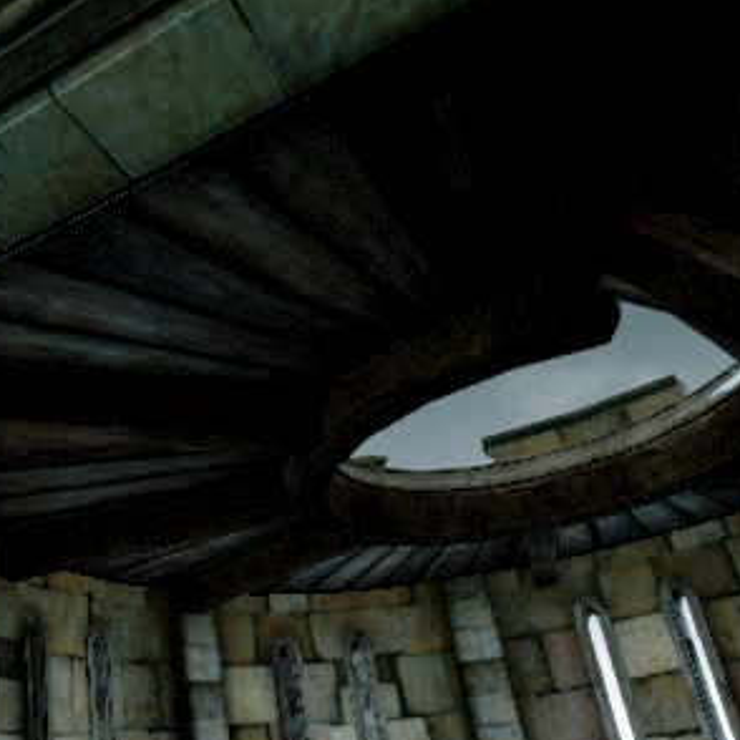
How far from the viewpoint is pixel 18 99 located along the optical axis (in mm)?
2144

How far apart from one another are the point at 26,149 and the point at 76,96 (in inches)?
9.1

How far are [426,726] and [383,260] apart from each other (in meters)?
6.81

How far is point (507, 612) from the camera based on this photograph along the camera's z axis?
9699mm

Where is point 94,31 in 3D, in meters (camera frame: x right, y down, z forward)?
(-0.71, -0.84, 2.09)

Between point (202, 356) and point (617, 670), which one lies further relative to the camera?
point (617, 670)

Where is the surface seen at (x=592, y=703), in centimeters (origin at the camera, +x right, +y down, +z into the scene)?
(242, 375, 913)

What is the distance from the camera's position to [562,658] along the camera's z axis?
9402mm

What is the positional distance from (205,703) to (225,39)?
716 cm

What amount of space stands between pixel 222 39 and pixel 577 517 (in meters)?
6.00

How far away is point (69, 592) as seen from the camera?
6992 mm

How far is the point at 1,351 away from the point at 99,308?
610mm

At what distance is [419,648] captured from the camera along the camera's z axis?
946cm

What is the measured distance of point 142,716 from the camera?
283 inches

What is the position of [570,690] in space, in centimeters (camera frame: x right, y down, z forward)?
(220, 366, 923)

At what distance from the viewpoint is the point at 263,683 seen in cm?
849

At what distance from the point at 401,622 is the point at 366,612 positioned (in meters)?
0.44

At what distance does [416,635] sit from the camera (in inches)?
375

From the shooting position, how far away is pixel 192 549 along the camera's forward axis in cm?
718
